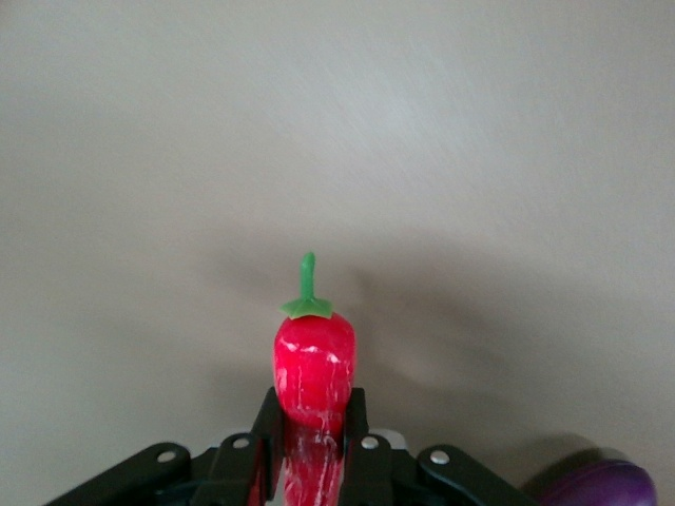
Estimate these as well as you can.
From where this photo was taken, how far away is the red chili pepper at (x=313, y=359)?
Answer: ~136mm
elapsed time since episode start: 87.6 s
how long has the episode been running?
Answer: 87.6 s
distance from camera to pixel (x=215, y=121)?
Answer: ~205mm
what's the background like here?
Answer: It's a plain, pale grey-beige surface with some soft shadows on it.
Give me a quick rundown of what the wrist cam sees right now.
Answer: A black gripper is at the bottom of the frame with a shiny red toy-like chili with a green stem between its jaws. A glossy purple object is partly visible in the lower right corner. The rest is a plain, pale grey-beige background with soft shadows.
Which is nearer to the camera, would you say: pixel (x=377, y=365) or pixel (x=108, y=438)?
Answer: pixel (x=377, y=365)
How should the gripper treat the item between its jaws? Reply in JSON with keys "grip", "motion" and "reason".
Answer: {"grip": "gentle but firm, on the red body rather than the stem", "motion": "slow and smooth", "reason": "the surface is glossy and curved, so it could slip"}
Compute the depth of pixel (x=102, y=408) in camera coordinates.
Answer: ~241mm
